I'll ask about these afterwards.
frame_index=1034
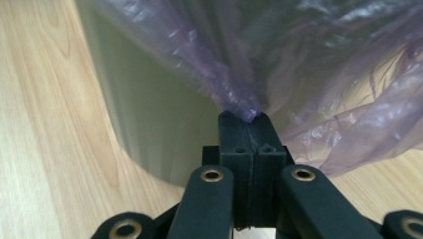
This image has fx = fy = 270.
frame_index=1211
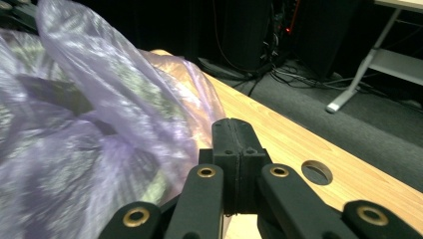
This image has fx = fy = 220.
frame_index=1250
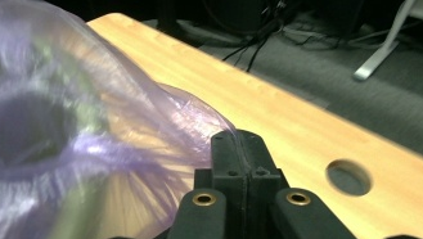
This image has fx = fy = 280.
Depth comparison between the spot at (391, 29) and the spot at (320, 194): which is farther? spot at (391, 29)
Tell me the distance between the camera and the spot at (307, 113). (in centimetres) 38.6
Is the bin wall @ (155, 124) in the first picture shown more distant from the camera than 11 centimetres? yes
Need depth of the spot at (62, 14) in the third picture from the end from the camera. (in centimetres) 29.0
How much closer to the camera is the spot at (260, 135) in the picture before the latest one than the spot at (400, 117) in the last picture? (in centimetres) 90.8
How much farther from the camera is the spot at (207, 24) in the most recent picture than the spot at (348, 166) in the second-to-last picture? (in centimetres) 129.6
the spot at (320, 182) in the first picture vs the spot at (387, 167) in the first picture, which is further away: spot at (387, 167) in the first picture
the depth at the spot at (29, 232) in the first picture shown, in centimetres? 16.7
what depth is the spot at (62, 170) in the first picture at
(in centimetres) 19.2
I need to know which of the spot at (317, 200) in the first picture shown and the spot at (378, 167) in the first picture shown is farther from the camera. spot at (378, 167) in the first picture shown
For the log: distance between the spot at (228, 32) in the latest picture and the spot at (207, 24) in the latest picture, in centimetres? 12.9
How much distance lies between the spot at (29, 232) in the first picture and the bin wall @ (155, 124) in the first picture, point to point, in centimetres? 10.5
